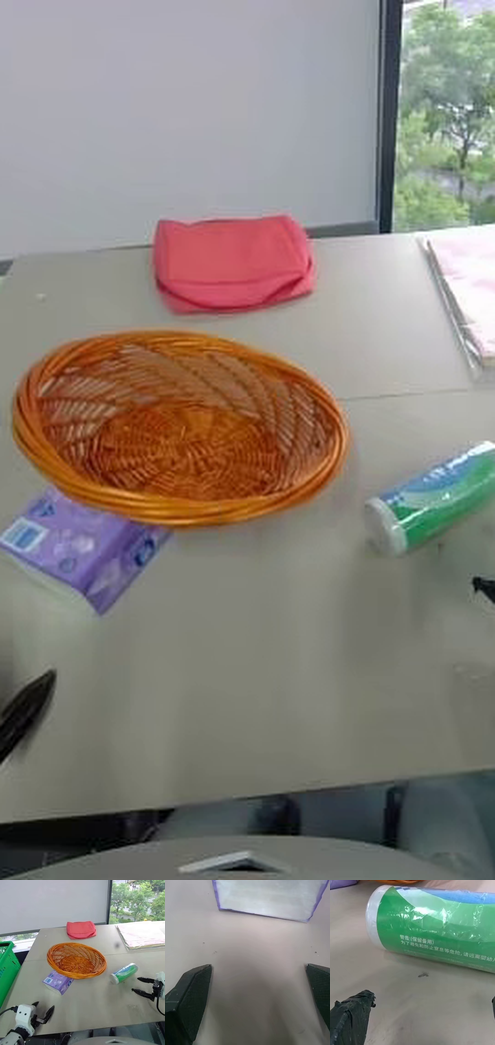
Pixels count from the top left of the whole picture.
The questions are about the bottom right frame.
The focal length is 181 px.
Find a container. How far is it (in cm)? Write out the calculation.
Pixel: (464, 928)
Endpoints: (462, 965), (468, 891)
Size in pixels = sqrt((468 - 462)^2 + (965 - 891)^2) = 74 px
Real size ≈ 5.5 cm
Distance = focal length * real size / size in pixels = 181 * 5.5 / 74 = 13.5 cm
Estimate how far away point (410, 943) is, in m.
0.147
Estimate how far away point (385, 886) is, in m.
0.155
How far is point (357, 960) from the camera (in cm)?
17.6
